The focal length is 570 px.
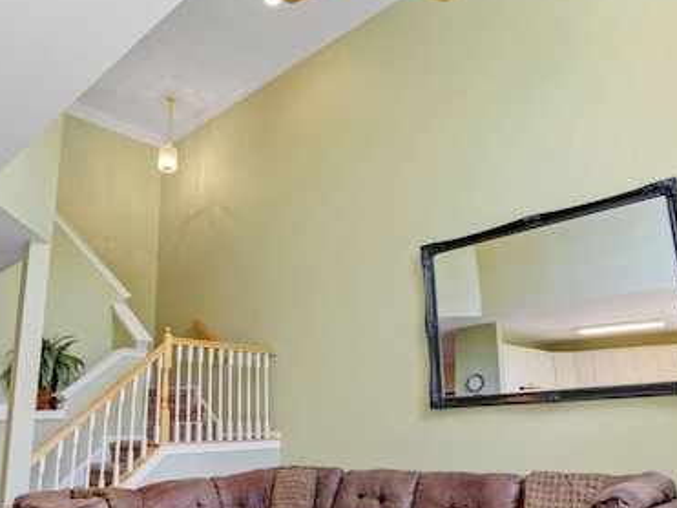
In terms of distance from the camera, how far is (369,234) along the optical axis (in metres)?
5.22

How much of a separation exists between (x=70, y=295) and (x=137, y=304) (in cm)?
155

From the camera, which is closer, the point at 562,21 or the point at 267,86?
the point at 562,21

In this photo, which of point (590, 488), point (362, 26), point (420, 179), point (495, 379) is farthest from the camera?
point (362, 26)

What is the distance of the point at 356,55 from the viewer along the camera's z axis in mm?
5882

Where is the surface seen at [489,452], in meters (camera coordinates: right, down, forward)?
(1.10, 1.44, 3.98)

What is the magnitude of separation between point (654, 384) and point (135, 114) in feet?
23.0

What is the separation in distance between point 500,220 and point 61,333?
465cm

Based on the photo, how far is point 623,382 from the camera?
3.45 m

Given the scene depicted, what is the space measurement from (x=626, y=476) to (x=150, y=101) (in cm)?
683

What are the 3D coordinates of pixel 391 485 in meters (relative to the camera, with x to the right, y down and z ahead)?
(0.40, 1.73, 4.09)

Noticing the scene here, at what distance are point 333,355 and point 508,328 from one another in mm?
1759

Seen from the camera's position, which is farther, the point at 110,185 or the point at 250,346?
the point at 110,185

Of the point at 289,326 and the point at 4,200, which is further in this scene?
the point at 289,326

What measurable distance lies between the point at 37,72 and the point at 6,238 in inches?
86.0

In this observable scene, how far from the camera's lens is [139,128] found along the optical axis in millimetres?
8201

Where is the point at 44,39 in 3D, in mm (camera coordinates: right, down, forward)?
(-1087, -786, 2210)

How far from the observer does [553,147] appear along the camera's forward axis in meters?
4.13

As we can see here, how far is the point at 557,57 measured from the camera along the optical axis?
427 cm

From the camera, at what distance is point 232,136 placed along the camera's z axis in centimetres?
722

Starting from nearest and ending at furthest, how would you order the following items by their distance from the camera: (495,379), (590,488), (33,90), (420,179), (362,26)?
(33,90) → (590,488) → (495,379) → (420,179) → (362,26)

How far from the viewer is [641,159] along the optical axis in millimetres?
3691

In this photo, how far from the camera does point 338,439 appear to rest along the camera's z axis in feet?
16.3
